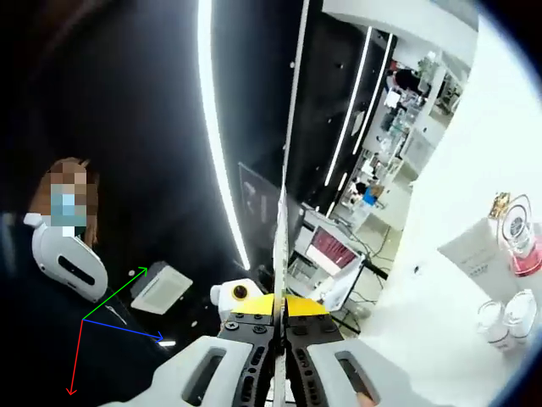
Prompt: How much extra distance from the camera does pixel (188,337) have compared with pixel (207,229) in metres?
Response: 0.91m.

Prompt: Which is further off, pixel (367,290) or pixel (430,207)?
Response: Pixel (367,290).

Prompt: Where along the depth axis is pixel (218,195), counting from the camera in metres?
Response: 2.68m.

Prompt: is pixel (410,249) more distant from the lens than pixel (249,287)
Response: Yes.

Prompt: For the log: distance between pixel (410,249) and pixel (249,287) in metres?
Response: 0.61m.

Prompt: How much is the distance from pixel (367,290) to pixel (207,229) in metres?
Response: 2.59m.

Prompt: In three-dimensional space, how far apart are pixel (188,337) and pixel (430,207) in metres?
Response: 5.96m.

